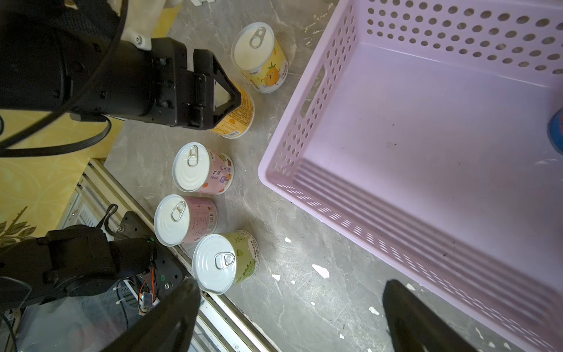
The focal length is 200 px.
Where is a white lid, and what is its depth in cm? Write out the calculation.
Location: (190, 166)
Opposite edges: (189, 191), (192, 142)
Span in the image = √((192 - 189)² + (191 - 142)²) = 49 px
Actual span ≈ 7.4 cm
Depth = focal length · actual span / span in the image = 200 · 7.4 / 49 = 30.2 cm
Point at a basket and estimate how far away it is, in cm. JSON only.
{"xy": [411, 150], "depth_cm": 26.4}
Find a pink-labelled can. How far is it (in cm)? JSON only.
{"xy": [184, 215], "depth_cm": 30.3}
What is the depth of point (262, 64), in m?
0.299
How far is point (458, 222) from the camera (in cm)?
23.7
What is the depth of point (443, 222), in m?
0.242
